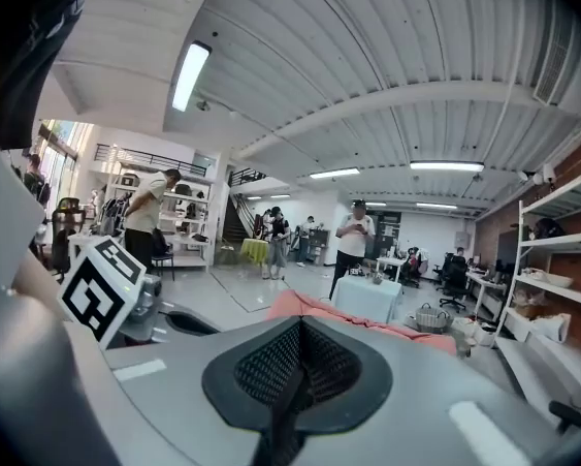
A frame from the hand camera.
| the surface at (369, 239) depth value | 7ft |
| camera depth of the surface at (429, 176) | 9ft |
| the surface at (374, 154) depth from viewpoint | 9ft |
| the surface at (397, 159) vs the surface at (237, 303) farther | The surface at (397, 159) |
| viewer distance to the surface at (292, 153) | 12ft |
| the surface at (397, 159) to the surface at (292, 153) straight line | 8ft |
